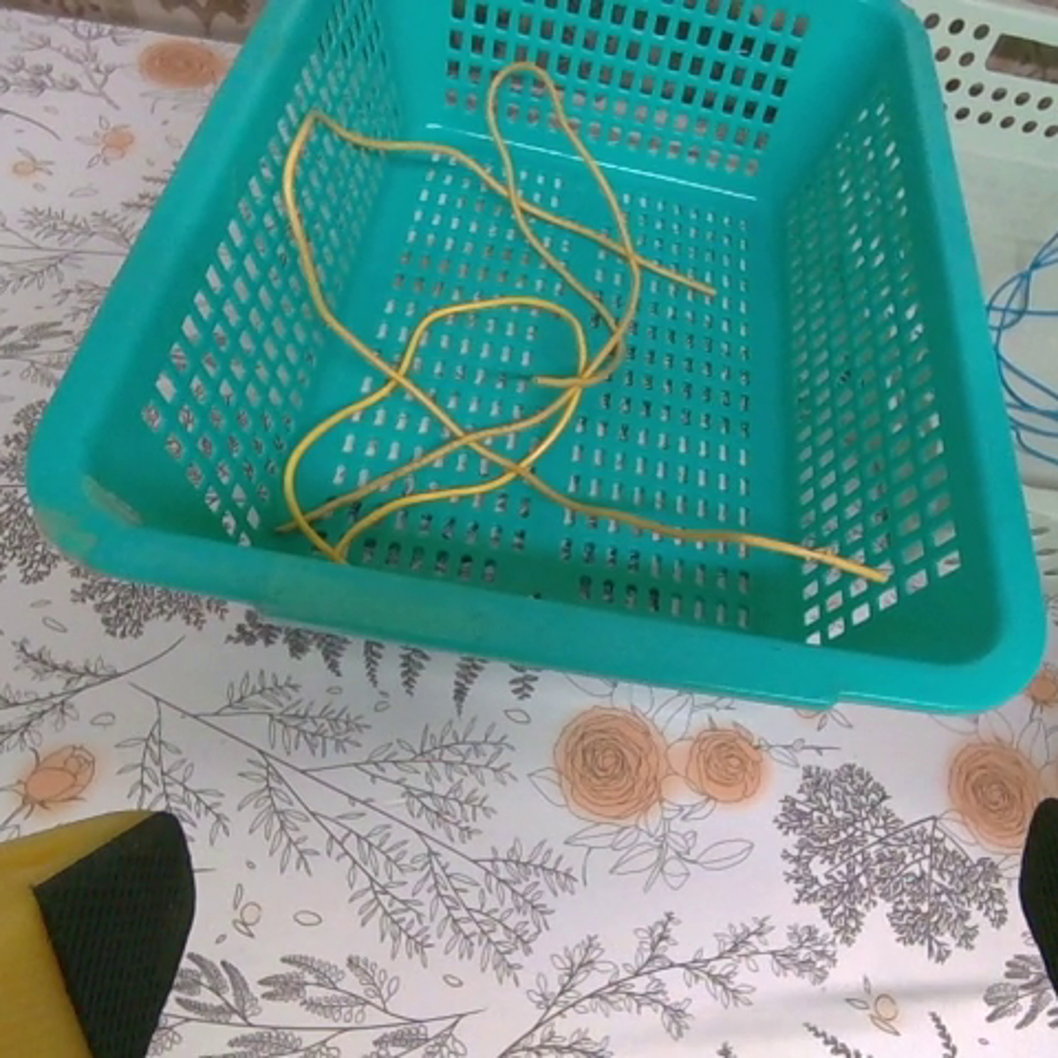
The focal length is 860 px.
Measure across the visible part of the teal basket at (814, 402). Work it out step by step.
Real span ≈ 26.8 cm
Edges: (78, 355), (990, 355)
Span in pixels = 990 − 78 = 912 px
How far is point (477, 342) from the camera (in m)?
0.374
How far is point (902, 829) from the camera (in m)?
0.304
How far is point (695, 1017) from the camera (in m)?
0.262
